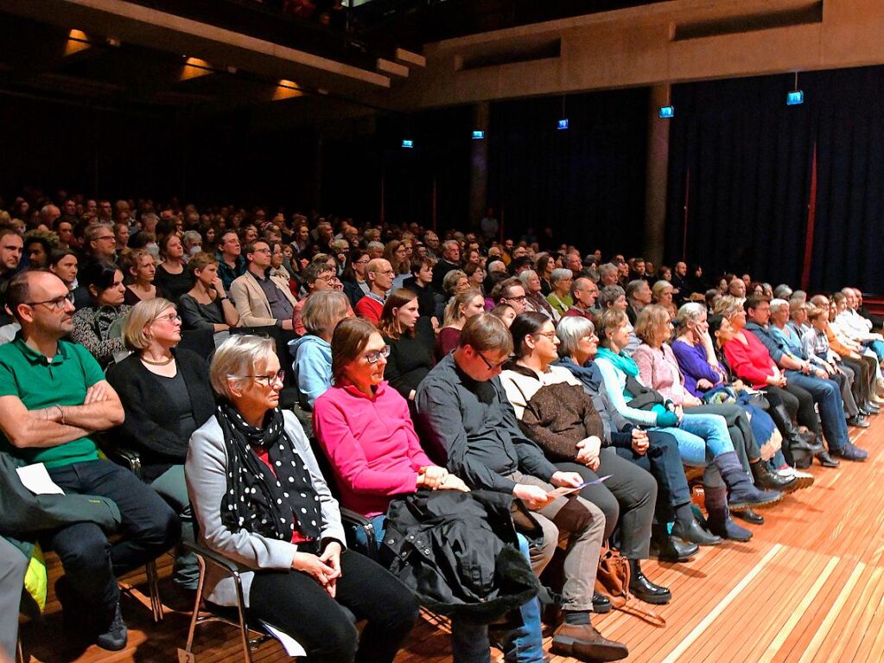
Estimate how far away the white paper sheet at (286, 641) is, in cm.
171.8
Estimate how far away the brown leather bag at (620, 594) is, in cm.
271.7
